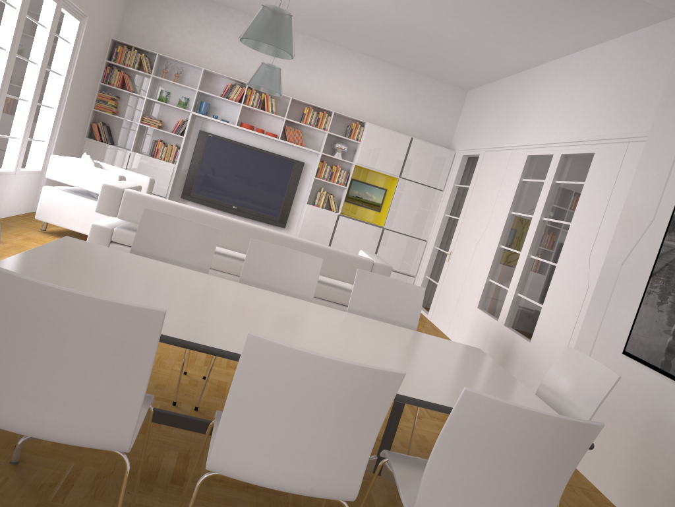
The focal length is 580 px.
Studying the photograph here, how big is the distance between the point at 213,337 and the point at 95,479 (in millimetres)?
791

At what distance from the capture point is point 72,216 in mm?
6208

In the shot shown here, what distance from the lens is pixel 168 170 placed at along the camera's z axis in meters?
8.63

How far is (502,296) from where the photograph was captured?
6.37 meters

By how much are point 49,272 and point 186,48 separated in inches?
285

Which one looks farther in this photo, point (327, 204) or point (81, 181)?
point (327, 204)

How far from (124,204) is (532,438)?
4066mm

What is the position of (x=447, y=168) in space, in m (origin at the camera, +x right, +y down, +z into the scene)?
(1.72, -1.14, 9.17)

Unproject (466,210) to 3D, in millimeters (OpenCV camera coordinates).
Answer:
(1769, -416, 8024)

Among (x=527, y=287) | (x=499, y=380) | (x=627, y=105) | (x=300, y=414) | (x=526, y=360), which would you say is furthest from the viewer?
(x=527, y=287)

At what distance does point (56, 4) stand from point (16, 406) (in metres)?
5.84

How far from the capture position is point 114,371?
1638mm

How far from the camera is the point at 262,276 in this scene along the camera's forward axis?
362 cm

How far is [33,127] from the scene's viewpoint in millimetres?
6639

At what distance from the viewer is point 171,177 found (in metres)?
8.65

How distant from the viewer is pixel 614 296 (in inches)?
167

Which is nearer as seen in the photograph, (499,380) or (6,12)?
(499,380)

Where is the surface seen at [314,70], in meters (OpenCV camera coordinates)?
(-0.35, -2.66, 9.10)

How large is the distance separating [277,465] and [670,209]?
11.1 ft

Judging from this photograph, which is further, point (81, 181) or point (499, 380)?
point (81, 181)

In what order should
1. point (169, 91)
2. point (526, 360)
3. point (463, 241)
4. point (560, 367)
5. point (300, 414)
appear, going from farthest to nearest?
point (169, 91) > point (463, 241) > point (526, 360) > point (560, 367) > point (300, 414)

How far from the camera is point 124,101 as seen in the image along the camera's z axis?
871cm

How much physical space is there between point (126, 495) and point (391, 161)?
24.0 feet
